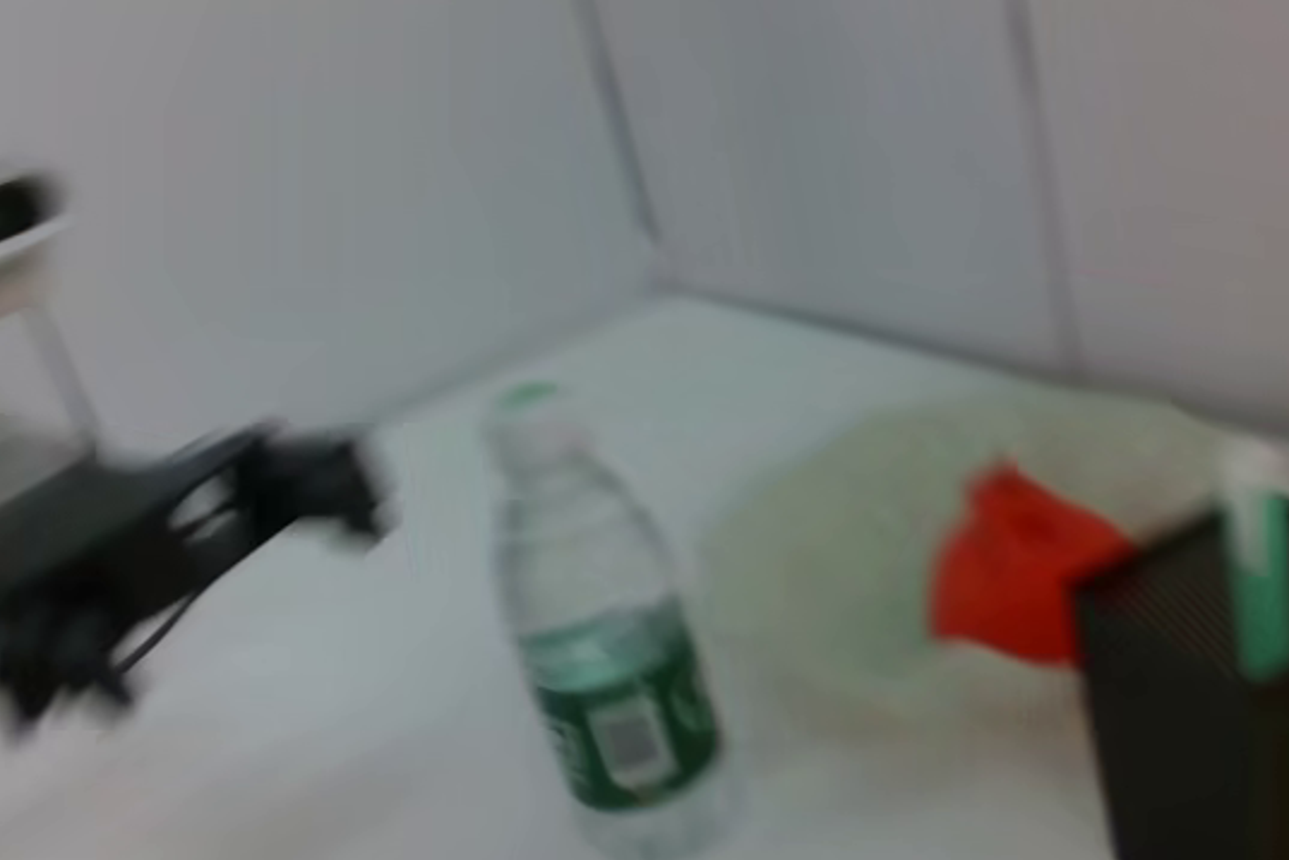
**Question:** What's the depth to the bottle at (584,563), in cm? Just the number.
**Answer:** 48.0

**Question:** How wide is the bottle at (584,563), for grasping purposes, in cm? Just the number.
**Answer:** 5.7

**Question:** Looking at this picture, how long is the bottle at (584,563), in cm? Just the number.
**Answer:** 17.8

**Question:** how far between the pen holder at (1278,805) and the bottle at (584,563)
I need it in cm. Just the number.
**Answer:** 22.0

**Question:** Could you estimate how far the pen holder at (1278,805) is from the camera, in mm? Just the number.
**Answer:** 377

